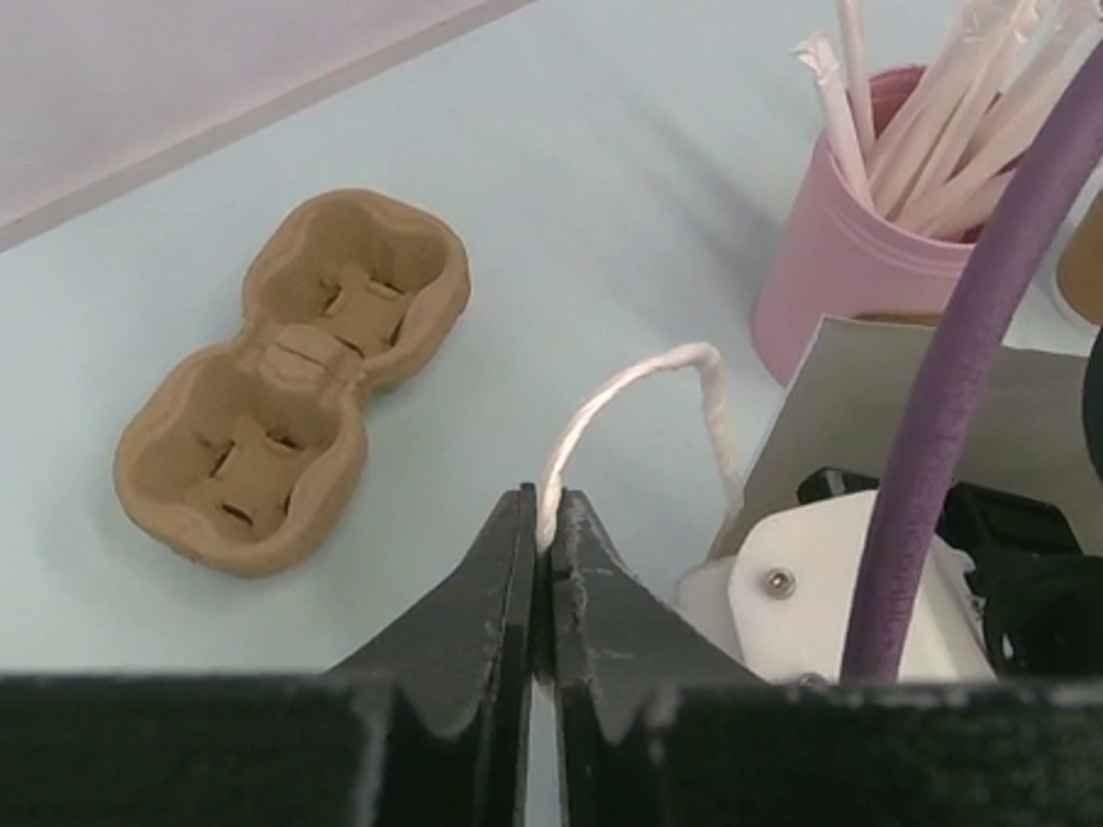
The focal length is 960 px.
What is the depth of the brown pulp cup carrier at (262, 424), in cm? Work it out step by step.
Actual size ~ 21.2 cm
Endpoints: (182, 551), (402, 206)
Size in pixels = sqrt((402 - 182)**2 + (551 - 206)**2) = 409 px
Distance = focal length * actual size / size in pixels = 960 * 21.2 / 409 = 49.8 cm
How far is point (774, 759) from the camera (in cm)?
3.3
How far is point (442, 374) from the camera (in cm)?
54.1
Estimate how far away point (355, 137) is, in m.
0.624
